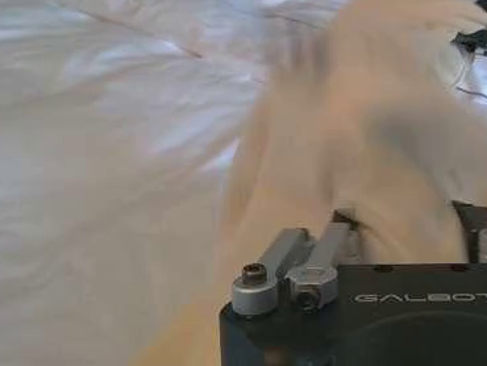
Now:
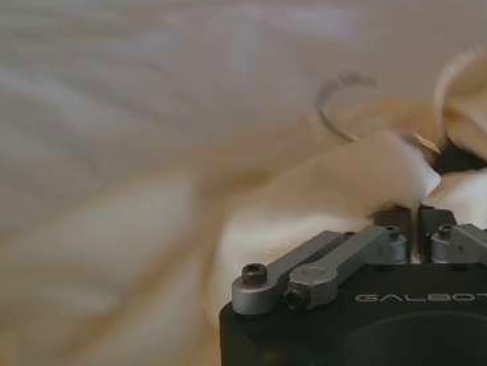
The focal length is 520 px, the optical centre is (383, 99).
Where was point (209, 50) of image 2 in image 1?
[107, 279]
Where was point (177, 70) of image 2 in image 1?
[86, 311]
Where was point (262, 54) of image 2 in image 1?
[151, 267]
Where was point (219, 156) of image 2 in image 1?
out of view
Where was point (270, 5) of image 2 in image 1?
[148, 211]
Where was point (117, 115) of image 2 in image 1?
out of view
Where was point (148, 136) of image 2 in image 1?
out of view
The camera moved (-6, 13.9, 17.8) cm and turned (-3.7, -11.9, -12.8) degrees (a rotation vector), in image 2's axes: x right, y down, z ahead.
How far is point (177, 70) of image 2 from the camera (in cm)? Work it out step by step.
Same point in image 1: (86, 311)
Lens distortion: small
Corrected for the turn = (86, 311) rotated by (3.7, 11.9, 12.8) degrees = (189, 204)
Shift in y = 204 − 70 = 134 px
Pixels from centre = 204 − 99 = 105 px
Depth = (focal length × move down − pixels from centre × move ahead) ÷ shift = (520 × 13.9 − 105 × 17.8) ÷ 134 = (7228 − 1869) ÷ 134 = 5359 ÷ 134 = 40.0 cm
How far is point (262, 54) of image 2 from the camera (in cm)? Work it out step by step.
Same point in image 1: (151, 267)
Lens distortion: small
Corrected for the turn = (151, 267) rotated by (3.7, 11.9, 12.8) degrees = (248, 181)
Shift in y = 181 − 54 = 127 px
Pixels from centre = 181 − 99 = 82 px
Depth = (focal length × move down − pixels from centre × move ahead) ÷ shift = (520 × 13.9 − 82 × 17.8) ÷ 127 = (7228 − 1459.6) ÷ 127 = 5768.4 ÷ 127 = 45.4 cm
